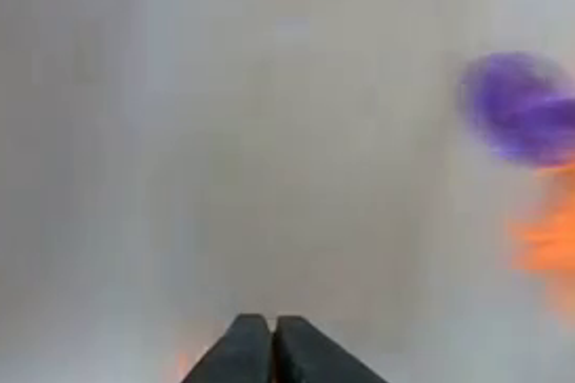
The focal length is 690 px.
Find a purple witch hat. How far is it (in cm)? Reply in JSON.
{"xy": [533, 118], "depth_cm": 11.7}
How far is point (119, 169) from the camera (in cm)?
11.0
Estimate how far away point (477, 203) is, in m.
0.12
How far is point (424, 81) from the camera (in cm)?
11.3
